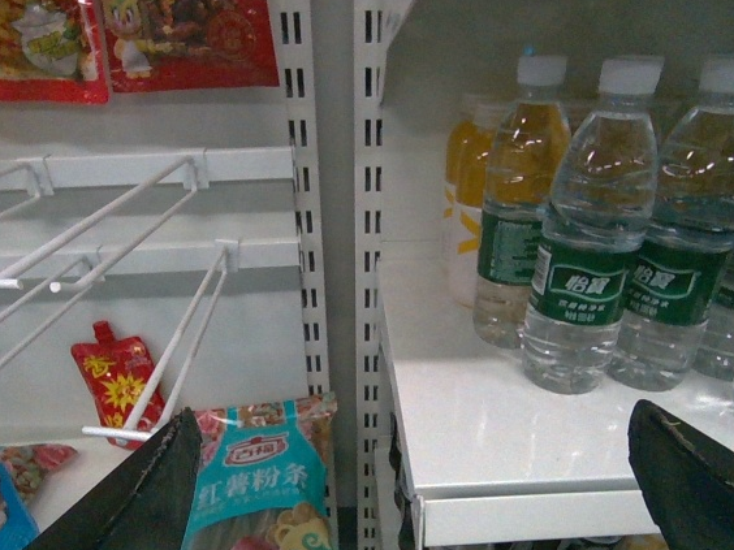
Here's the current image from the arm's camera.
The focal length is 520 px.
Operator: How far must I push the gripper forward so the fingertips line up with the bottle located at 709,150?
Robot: Approx. 252 mm.
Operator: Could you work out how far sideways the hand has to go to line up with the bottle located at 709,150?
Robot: Right: 205 mm.
